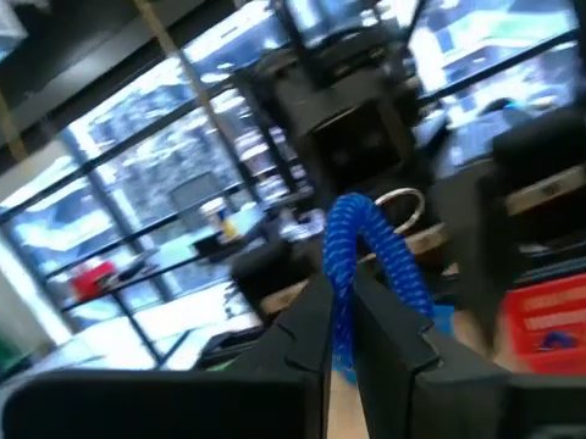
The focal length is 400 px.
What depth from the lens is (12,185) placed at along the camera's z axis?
390.8cm

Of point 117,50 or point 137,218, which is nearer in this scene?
point 117,50

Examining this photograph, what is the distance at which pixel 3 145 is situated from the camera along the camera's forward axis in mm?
3654

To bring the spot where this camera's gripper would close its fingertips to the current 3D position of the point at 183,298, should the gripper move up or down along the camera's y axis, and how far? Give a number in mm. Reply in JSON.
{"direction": "down", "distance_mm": 723}

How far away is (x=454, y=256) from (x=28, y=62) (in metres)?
4.13

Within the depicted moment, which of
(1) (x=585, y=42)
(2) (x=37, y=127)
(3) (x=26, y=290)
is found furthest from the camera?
(3) (x=26, y=290)

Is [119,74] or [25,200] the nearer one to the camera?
[119,74]

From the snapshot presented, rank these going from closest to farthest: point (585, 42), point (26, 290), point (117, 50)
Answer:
point (585, 42)
point (117, 50)
point (26, 290)

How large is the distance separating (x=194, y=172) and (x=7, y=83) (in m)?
1.73

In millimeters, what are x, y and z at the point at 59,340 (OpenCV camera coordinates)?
(-2452, 1275, 4156)

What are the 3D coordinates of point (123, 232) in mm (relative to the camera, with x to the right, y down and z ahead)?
(-1664, 127, 3921)

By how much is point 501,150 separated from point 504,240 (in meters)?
0.04

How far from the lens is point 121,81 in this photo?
3.34 meters

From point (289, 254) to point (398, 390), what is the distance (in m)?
0.15

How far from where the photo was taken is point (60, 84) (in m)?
3.35

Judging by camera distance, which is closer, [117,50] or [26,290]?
[117,50]

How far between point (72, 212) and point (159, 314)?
135.0cm

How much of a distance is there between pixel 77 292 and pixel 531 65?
3.46m

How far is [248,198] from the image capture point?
3568mm

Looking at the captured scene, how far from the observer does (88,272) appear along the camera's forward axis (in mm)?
2545

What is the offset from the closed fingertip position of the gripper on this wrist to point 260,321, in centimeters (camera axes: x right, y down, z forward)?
(-3.1, 3.7, 11.3)

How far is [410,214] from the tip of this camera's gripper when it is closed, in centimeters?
10.8

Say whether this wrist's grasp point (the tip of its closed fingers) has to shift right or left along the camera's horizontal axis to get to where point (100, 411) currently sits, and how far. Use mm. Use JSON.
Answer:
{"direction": "left", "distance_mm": 30}

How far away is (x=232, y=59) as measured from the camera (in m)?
3.15

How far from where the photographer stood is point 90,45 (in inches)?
125.61

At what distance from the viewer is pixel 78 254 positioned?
4.07 metres

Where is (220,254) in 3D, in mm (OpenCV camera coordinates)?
(-369, 178, 2025)
